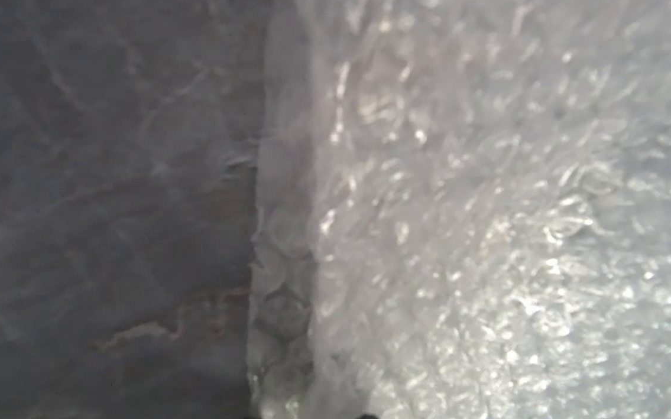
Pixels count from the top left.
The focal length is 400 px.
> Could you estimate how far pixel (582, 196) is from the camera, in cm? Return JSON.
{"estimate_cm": 8.7}
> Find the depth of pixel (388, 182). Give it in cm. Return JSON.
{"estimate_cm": 7.6}
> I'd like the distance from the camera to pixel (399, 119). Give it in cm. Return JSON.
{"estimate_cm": 7.1}
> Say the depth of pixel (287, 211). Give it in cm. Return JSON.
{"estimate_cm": 7.3}
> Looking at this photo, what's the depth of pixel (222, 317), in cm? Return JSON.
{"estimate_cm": 7.9}
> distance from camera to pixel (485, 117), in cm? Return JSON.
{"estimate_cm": 7.4}
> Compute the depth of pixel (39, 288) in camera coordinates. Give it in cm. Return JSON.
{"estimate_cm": 6.4}
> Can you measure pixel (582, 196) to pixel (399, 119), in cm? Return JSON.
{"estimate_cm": 4.4}
